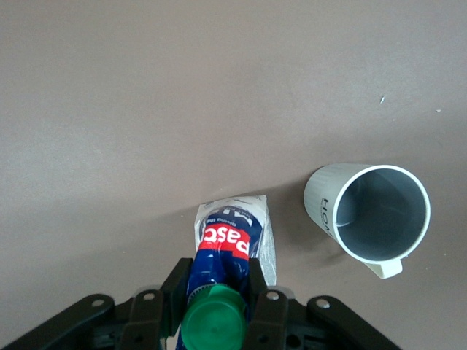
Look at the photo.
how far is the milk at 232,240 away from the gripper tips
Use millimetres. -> 27
